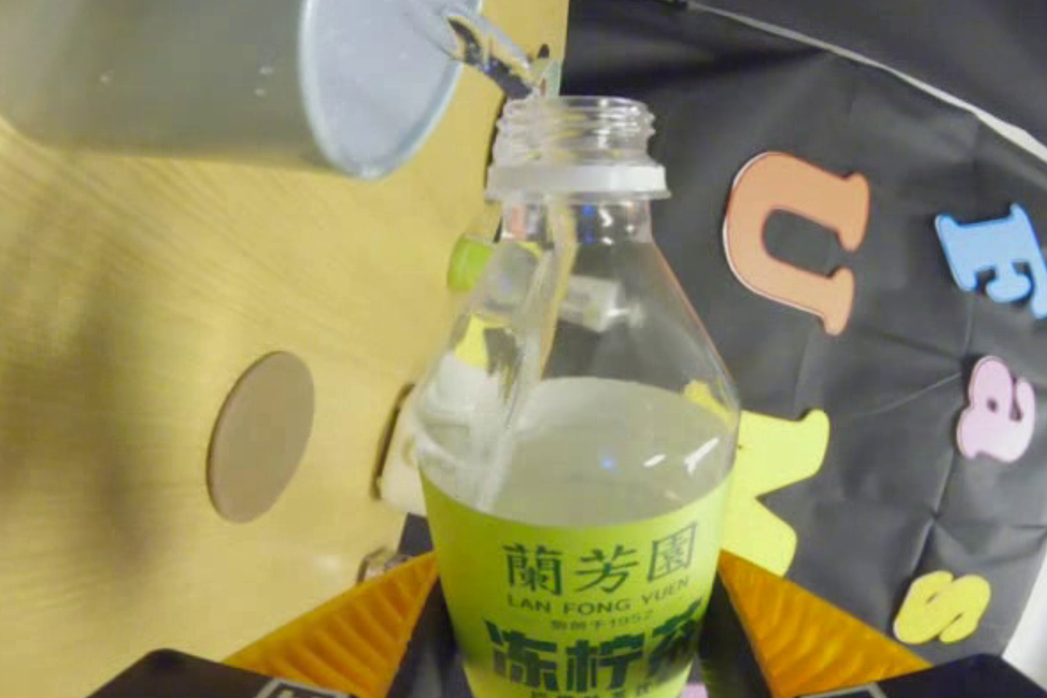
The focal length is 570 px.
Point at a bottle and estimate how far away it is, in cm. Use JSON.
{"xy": [573, 399], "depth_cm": 9.2}
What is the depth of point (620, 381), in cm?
9.3
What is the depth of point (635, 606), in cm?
9.4
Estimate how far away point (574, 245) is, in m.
0.099
